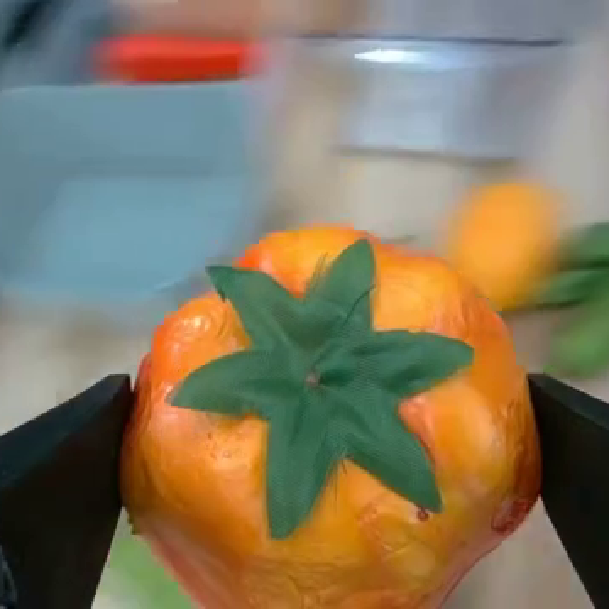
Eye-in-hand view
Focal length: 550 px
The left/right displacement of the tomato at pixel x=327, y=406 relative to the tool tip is 0.003 metres left.
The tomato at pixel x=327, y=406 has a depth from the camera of 0.082 metres.
